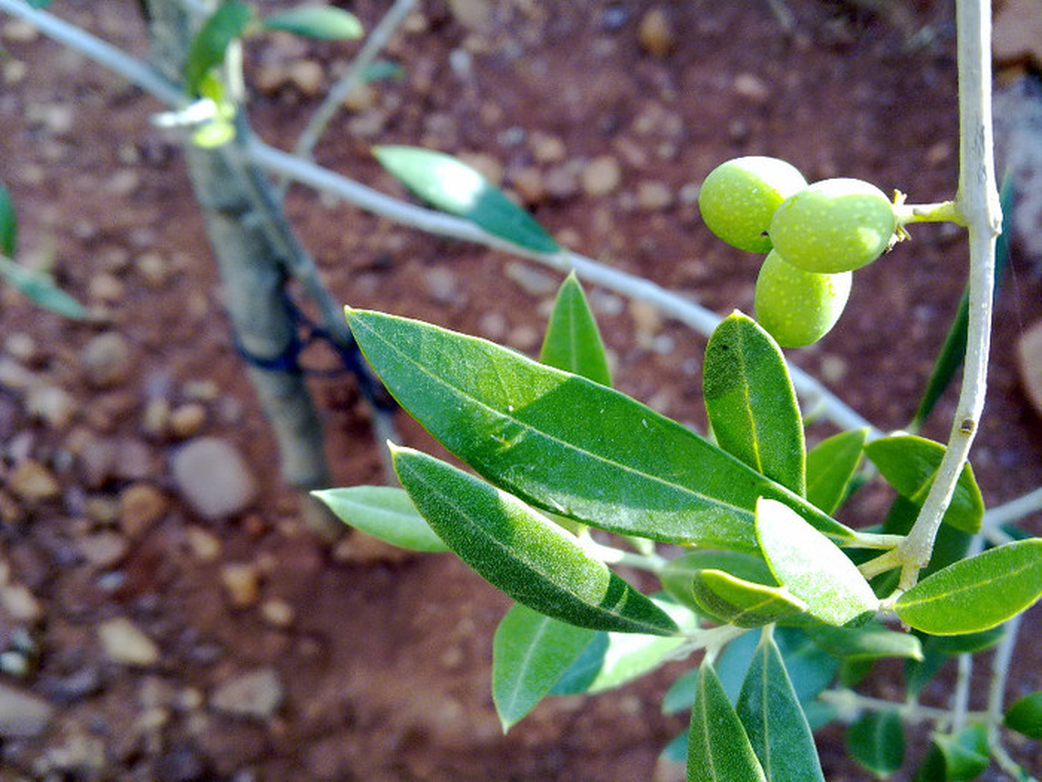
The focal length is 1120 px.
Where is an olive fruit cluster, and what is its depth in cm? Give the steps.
Location: (797, 239)
Endpoints: (730, 161), (847, 297)
Span in pixels = sqrt((847 - 730)^2 + (297 - 161)^2) = 179 px
Actual span ≈ 2.3 cm
Distance = focal length * actual span / span in pixels = 1120 * 2.3 / 179 = 14.4 cm
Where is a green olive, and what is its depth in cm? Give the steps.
Location: (834, 225)
Endpoints: (771, 237), (893, 215)
Span in pixels = sqrt((893 - 771)^2 + (237 - 215)^2) = 124 px
Actual span ≈ 1.5 cm
Distance = focal length * actual span / span in pixels = 1120 * 1.5 / 124 = 13.5 cm
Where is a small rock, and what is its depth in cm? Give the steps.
Location: (213, 478)
Endpoints: (182, 447), (244, 508)
Span in pixels = sqrt((244 - 182)^2 + (508 - 447)^2) = 87 px
Actual span ≈ 3.3 cm
Distance = focal length * actual span / span in pixels = 1120 * 3.3 / 87 = 42.5 cm
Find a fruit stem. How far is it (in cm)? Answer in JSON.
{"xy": [929, 213], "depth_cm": 13.4}
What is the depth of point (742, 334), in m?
0.15
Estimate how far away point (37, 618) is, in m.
0.39
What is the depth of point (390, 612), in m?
0.41
